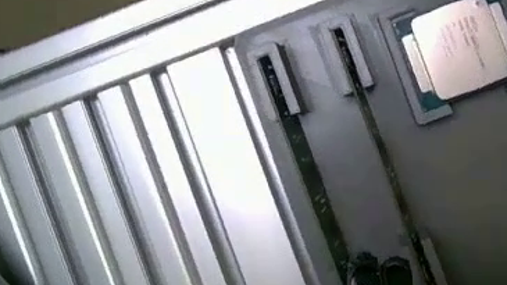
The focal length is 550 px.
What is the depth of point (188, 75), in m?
0.284
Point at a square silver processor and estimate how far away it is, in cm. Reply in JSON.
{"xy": [460, 42], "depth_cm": 25.6}
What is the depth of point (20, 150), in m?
0.288
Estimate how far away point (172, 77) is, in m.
0.284
